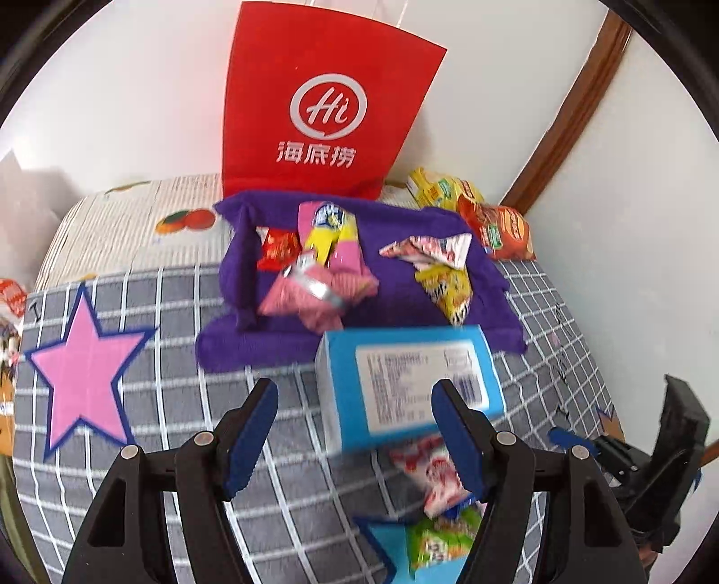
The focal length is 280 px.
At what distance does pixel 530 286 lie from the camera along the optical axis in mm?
442

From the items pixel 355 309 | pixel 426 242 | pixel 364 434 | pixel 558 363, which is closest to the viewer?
pixel 364 434

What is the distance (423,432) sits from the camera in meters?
0.184

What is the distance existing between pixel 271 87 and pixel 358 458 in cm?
35.9

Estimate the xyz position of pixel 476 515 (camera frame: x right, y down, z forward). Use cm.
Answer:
(10.5, 17.6, 17.2)

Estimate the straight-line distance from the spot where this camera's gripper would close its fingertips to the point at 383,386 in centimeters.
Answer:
6.6

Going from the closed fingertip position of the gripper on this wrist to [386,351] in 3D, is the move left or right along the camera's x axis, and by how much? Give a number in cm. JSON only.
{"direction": "right", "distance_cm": 2.4}

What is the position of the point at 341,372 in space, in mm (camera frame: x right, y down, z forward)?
(-9, 42, 188)

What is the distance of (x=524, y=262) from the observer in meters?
0.484

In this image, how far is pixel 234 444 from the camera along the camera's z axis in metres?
0.069

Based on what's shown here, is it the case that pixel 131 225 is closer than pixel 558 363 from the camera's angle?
Yes

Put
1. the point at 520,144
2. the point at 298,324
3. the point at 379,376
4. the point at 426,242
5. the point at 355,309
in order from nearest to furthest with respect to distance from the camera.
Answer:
the point at 379,376 < the point at 298,324 < the point at 355,309 < the point at 426,242 < the point at 520,144

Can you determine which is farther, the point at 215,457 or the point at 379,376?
the point at 379,376

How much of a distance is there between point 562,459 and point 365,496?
0.178 meters

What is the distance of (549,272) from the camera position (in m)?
0.597

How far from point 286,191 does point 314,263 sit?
151mm

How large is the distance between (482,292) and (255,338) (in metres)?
0.303

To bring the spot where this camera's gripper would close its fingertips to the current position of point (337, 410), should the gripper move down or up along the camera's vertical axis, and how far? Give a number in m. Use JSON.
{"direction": "down", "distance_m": 0.031}

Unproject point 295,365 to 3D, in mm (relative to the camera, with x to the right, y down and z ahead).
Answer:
(-53, 49, 240)

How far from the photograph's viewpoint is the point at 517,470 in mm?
56

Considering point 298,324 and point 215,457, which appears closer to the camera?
point 215,457

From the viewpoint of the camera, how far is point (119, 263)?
0.229 meters

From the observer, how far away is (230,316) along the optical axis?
0.663ft

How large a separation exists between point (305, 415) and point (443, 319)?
0.197m

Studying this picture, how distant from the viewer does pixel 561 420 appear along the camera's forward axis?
28.9 centimetres

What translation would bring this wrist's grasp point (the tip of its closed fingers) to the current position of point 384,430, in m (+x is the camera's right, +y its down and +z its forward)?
(0.020, 0.046, 0.044)

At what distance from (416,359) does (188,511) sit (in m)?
0.189
